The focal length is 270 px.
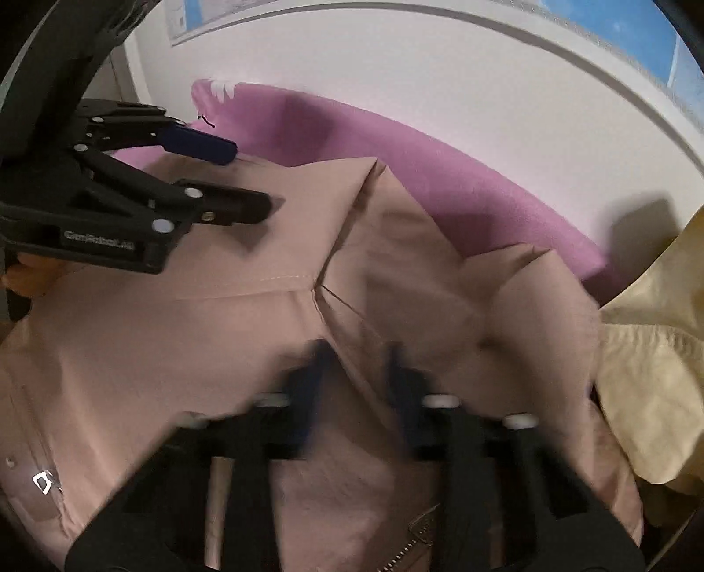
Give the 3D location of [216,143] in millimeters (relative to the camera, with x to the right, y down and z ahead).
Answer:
(-91, -97, 140)

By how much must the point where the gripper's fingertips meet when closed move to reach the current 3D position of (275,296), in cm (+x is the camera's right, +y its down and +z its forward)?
(-4.1, -3.4, 0.2)

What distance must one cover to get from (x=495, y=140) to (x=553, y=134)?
48 millimetres

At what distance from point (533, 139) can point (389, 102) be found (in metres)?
0.13

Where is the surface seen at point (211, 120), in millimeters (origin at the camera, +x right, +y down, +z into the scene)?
(-226, -272, 319)

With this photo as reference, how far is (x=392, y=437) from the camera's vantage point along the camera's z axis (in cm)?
9.8

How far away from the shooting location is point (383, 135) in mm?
201

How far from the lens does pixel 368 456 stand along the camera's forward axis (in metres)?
0.09

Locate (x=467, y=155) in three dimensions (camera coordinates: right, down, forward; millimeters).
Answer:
(89, -108, 180)

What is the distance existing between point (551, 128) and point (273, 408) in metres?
0.22

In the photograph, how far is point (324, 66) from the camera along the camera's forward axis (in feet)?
0.66

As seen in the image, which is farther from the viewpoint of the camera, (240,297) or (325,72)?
(325,72)

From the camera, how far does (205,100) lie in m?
0.31

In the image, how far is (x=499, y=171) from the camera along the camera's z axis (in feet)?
0.56

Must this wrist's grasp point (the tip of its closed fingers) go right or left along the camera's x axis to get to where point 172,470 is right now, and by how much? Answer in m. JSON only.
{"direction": "left", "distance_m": 0.047}

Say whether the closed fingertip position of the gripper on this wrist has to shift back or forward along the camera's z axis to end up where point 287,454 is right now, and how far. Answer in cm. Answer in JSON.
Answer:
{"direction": "back", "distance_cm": 6.6}

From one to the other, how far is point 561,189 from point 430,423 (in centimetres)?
18.7

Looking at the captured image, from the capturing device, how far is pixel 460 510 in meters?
0.04

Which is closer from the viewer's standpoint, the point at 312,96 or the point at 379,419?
the point at 379,419

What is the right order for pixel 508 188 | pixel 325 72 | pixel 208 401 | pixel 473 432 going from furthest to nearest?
pixel 325 72
pixel 508 188
pixel 208 401
pixel 473 432

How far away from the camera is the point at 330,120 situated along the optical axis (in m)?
0.22

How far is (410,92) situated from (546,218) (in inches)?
5.78

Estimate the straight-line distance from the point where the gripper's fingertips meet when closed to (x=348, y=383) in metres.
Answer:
0.02

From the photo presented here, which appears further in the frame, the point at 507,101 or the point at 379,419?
the point at 507,101

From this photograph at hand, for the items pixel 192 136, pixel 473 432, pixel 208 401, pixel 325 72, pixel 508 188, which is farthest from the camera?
pixel 325 72

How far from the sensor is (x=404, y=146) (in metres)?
0.20

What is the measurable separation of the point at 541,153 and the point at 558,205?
4.1 cm
